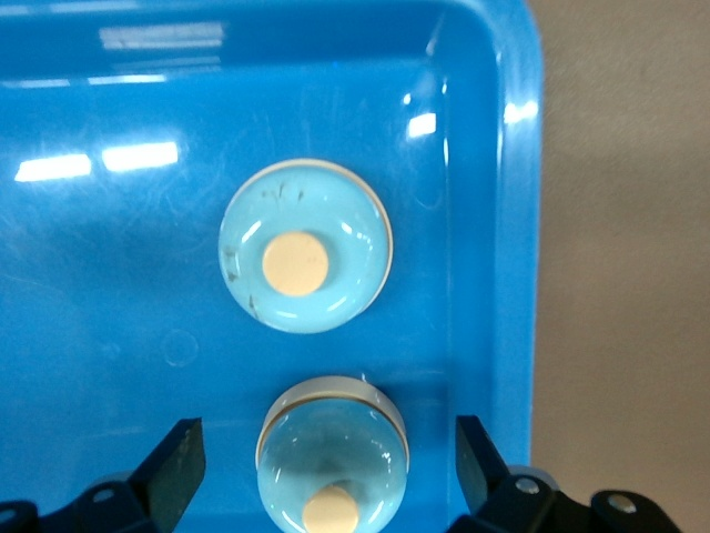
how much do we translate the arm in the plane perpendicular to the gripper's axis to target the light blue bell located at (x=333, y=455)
Right 0.002m and down 0.004m
